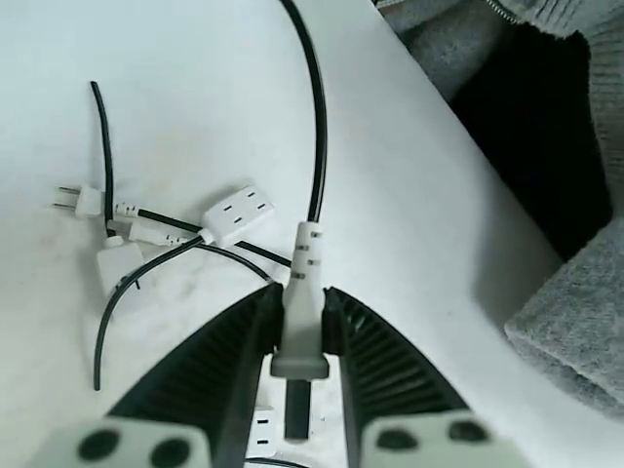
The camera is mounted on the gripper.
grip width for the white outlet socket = 30 millimetres
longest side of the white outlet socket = 57 millimetres
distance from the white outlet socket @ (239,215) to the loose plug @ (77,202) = 110 millimetres
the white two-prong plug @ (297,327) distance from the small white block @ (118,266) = 221 millimetres
